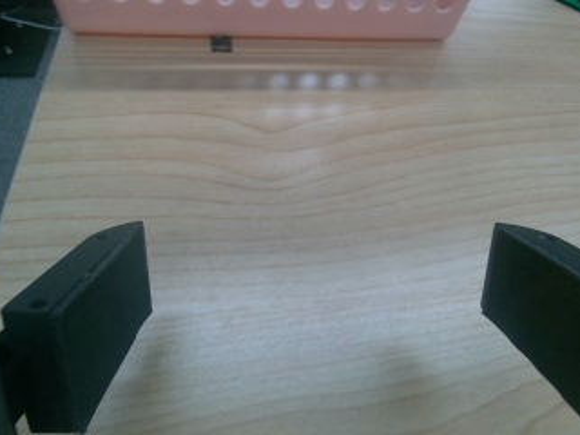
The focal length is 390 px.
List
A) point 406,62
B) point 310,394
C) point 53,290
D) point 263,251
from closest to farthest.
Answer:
1. point 53,290
2. point 310,394
3. point 263,251
4. point 406,62

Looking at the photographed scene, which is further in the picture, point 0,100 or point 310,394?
point 0,100

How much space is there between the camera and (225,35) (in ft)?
0.62

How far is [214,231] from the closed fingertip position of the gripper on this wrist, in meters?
0.04

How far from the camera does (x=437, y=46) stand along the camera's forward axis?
20.9 centimetres

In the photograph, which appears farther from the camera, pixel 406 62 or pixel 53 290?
pixel 406 62

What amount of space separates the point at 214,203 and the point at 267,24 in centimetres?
10.2

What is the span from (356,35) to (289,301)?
0.15m

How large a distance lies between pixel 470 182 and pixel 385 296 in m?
0.07

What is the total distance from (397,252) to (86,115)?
13.1 centimetres

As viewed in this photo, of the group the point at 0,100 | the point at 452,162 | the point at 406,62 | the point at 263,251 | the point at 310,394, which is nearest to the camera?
the point at 310,394

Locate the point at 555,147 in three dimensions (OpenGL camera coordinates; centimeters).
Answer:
(11.6, 3.1, -17.4)

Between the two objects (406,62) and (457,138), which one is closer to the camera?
(457,138)

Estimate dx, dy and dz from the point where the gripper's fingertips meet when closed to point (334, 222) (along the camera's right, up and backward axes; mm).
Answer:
(9, 6, -25)

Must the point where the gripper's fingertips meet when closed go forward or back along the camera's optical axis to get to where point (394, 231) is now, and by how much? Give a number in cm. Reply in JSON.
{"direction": "forward", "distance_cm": 2.6}

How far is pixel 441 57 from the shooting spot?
204 mm

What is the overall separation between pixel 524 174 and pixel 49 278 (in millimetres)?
170

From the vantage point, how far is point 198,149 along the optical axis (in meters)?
0.15

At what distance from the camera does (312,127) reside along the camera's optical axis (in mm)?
164

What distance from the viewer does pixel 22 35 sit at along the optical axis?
1132 millimetres

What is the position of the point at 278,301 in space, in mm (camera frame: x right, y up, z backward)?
(-4, -26, -121)

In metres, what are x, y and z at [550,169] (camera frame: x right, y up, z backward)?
(0.109, 0.020, -0.166)

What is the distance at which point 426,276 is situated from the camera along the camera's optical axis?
131 millimetres

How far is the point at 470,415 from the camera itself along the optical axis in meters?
0.11

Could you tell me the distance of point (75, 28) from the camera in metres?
0.18

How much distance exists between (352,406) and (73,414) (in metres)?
0.07

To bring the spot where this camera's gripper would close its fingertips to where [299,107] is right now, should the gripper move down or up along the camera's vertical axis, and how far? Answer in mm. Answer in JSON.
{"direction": "up", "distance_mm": 55}
